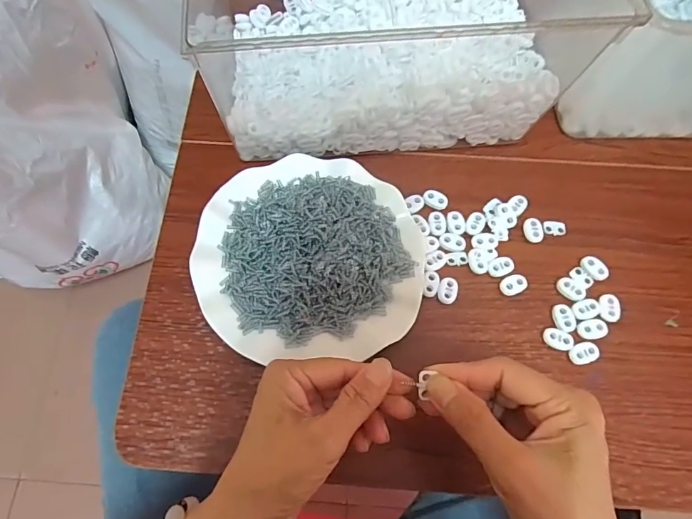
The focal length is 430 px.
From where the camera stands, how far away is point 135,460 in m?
0.303

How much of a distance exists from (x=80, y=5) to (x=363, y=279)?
0.661 metres

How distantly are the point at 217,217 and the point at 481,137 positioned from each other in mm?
253

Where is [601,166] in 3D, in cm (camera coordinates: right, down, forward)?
(24.0, -8.8, 42.6)

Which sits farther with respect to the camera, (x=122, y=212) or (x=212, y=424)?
(x=122, y=212)

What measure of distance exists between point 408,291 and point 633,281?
0.646 ft

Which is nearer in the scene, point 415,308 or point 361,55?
point 415,308

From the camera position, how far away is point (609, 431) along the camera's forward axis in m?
0.338

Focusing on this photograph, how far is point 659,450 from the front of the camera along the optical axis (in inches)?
13.35

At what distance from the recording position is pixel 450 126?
39.1 cm

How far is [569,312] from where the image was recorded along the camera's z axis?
0.363 m

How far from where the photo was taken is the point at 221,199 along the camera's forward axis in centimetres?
36.1

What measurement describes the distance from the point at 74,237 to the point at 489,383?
0.705m

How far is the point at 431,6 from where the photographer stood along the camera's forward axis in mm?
392

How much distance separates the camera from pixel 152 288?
1.151 feet

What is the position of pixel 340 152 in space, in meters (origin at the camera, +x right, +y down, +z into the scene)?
(-0.007, -0.102, 0.406)

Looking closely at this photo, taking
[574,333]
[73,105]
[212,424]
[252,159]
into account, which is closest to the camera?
[212,424]

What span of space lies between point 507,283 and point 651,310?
0.118m

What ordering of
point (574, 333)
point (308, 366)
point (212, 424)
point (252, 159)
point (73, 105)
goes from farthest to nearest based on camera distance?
point (73, 105) > point (252, 159) > point (574, 333) > point (212, 424) > point (308, 366)

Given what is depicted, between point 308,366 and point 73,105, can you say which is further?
point 73,105

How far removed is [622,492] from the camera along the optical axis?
32.2 cm

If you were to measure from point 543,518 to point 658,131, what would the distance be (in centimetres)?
38.9

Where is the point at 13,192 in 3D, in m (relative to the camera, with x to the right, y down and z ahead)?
(-0.486, -0.097, 0.582)
